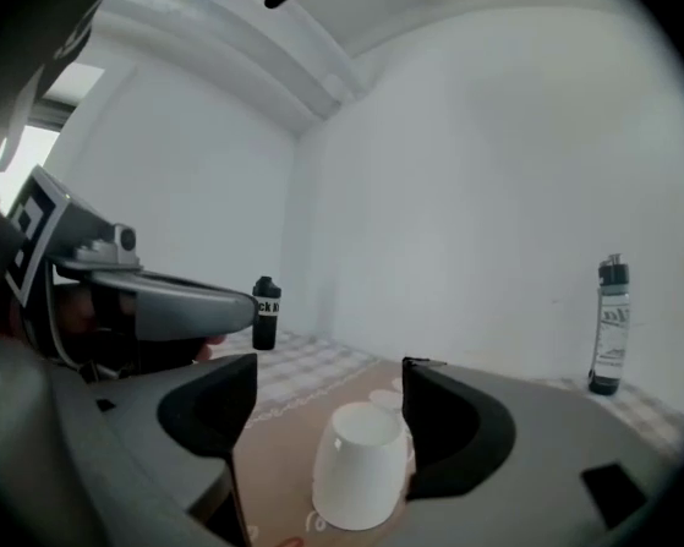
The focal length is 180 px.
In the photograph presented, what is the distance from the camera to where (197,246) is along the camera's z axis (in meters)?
0.579

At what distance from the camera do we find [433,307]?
1.517 feet

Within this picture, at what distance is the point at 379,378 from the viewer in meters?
0.381

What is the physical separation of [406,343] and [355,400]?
0.839 feet

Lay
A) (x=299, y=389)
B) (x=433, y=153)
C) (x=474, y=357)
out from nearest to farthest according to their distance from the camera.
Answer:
(x=299, y=389), (x=474, y=357), (x=433, y=153)

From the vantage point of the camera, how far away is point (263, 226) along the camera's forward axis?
808mm

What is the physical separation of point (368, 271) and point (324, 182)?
0.454 metres

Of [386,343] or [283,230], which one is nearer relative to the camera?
[386,343]

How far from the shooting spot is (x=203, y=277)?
1.964ft

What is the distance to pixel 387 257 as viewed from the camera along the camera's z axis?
556 millimetres

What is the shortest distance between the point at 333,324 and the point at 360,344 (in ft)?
0.405

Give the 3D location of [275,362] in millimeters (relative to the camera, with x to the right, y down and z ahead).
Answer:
(-160, 222, 412)

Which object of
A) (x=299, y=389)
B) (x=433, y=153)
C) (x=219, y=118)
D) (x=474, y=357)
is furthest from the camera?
(x=219, y=118)

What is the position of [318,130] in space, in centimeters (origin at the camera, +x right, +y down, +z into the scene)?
(-11.5, -77.9, 84.0)

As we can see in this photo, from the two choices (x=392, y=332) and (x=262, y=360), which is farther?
(x=392, y=332)

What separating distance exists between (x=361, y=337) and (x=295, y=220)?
60.4cm

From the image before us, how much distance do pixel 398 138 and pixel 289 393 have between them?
2.656 ft

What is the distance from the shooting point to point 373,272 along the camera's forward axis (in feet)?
1.898

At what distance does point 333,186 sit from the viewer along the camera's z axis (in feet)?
2.373

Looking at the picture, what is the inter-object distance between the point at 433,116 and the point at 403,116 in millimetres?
122

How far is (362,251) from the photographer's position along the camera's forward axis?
0.609 m

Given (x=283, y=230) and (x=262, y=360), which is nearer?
(x=262, y=360)

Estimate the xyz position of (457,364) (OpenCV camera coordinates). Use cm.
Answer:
(29.5, 23.0, 40.7)
